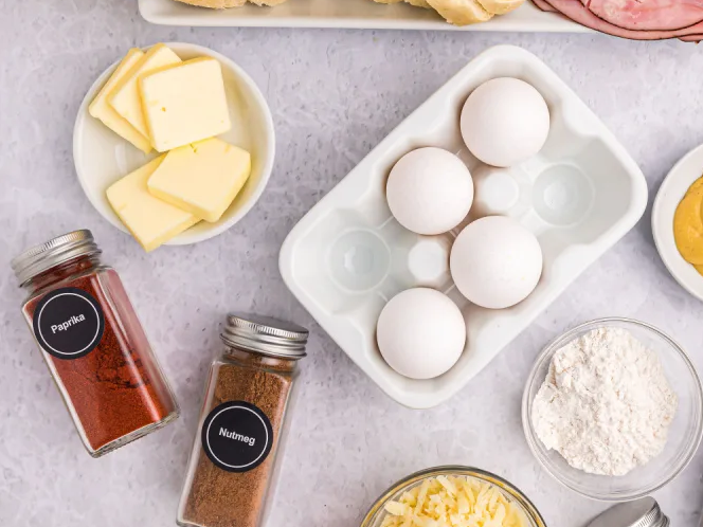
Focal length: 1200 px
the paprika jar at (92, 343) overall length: 0.102 metres
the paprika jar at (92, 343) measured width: 0.048 metres
